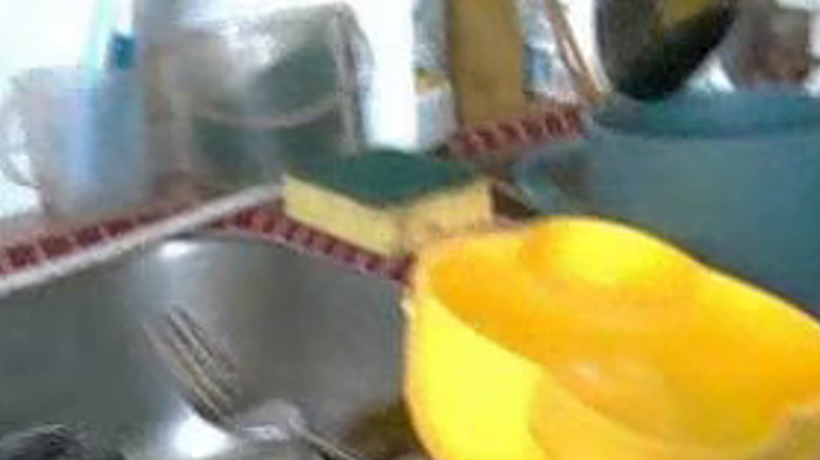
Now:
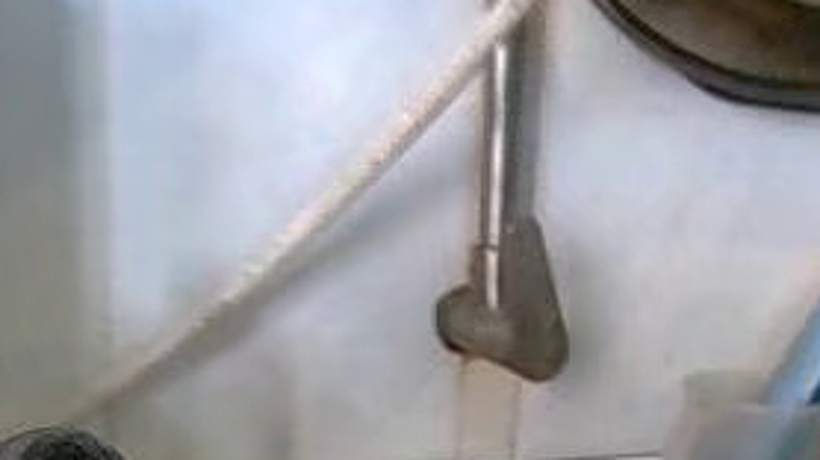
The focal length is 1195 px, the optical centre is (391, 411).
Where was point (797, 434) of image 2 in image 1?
[109, 105]
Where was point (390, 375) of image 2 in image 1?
out of view
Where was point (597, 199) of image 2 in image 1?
out of view
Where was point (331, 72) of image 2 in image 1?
out of view
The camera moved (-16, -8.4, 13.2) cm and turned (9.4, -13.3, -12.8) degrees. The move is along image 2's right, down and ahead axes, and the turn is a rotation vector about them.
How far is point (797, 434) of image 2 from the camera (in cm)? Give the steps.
In image 1: (109, 105)
Lens distortion: small
Without the rotation = (109, 105) rotated by (-9.4, 13.3, 12.8) degrees = (443, 289)
Disparity in x = 443 - 797 = -354 px
Pixels from centre = 443 - 391 = 52 px
Depth = (focal length * move right - pixels from centre * move ahead) / disparity = (1195 * (-16) - 52 * 13.2) / (-354) = (-19120 - 686.4) / (-354) = -19806.4 / (-354) = 56.0 cm
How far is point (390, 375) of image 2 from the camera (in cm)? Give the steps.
In image 1: out of view, so can't triangulate
Estimated depth ~ 54.8 cm
